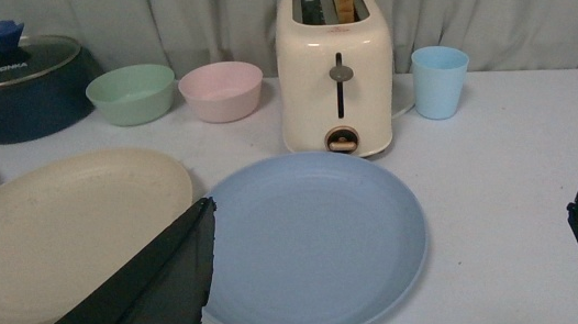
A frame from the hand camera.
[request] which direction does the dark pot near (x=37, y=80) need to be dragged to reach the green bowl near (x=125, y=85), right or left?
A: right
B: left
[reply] A
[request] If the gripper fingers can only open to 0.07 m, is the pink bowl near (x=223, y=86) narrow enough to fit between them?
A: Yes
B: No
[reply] B
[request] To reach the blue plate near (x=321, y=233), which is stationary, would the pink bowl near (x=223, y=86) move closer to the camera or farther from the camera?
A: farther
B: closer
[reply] B
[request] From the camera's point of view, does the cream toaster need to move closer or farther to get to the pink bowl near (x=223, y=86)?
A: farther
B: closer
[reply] A
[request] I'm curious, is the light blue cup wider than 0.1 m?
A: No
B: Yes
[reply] A
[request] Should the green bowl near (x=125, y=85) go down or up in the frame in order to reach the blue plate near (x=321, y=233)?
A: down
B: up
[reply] A
